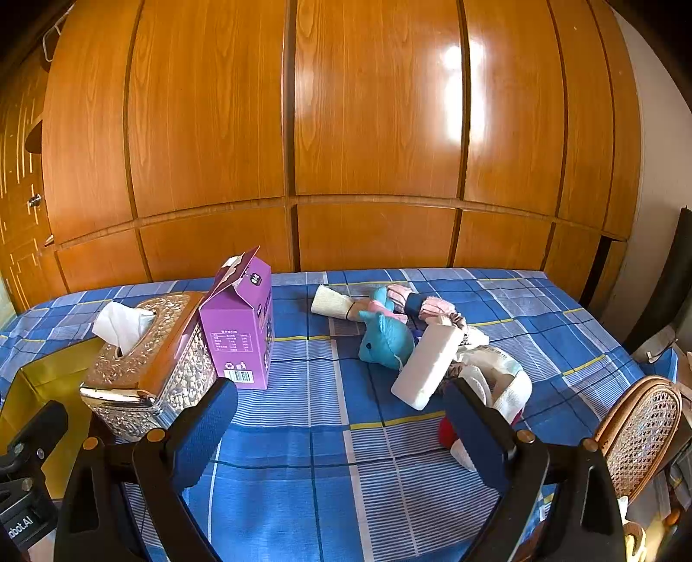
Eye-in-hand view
Depth reading at the surface at column 146, row 252? Roughly is fine. Answer in a sentence.
=> It's 20 inches away.
Compared with the surface at column 239, row 296, is the surface at column 366, row 200 farther from the camera? Reply YES or NO.
=> YES.
distance from camera to the surface at column 306, row 264? Roughly is fine. Tell me briefly.
=> 23 inches, roughly.
Tell me the distance between the surface at column 366, row 200 and the surface at column 239, row 296. Roughly is fine. Tell me briefly.
=> Just about 15 inches.
